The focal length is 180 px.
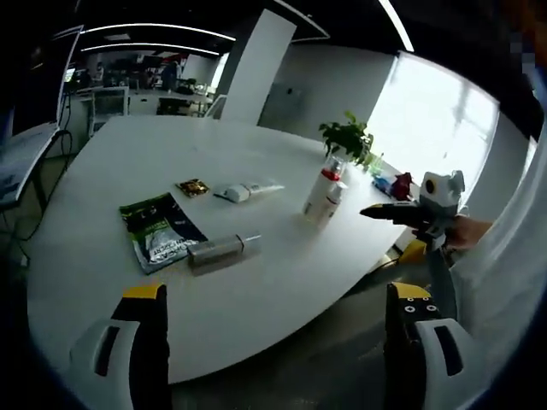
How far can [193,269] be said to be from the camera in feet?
0.751

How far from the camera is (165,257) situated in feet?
0.721

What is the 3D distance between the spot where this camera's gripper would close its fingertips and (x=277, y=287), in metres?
0.152

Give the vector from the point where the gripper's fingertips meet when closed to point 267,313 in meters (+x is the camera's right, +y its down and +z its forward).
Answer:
(-0.011, 0.096, 0.091)

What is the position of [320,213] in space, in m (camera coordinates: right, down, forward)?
(0.097, 0.018, 0.407)

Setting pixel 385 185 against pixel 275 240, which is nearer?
pixel 275 240

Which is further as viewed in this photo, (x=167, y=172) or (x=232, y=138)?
(x=232, y=138)

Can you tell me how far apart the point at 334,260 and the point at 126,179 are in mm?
503

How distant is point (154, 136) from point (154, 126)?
0.518 feet

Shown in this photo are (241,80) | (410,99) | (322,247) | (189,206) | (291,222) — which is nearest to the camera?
(189,206)

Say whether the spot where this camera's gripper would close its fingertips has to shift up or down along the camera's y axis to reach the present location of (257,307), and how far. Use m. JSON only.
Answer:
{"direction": "down", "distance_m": 0.088}

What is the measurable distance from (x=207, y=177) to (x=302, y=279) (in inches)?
13.35

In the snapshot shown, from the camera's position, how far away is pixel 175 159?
46.2cm

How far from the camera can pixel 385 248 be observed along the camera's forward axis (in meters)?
0.464

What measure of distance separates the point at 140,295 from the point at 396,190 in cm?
135.0

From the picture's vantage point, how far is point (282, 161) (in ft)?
2.470

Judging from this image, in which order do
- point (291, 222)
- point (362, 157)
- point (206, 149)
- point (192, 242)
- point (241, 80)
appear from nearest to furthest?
point (192, 242), point (291, 222), point (206, 149), point (362, 157), point (241, 80)

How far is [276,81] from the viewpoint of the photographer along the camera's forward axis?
3.325 meters

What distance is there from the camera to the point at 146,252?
21.0cm

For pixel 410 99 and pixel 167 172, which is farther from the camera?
pixel 410 99

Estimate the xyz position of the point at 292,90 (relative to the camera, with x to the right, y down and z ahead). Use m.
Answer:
(0.298, -2.253, 3.061)

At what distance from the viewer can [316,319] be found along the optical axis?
228 millimetres

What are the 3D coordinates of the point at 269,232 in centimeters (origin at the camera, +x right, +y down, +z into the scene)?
(-1.6, 5.4, 35.6)

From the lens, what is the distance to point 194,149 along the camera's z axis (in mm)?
564

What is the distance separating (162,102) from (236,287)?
3656mm

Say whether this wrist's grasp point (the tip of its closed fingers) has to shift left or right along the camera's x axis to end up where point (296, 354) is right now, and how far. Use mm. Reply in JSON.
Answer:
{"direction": "right", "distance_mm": 26}

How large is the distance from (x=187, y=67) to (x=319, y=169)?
221.31 inches
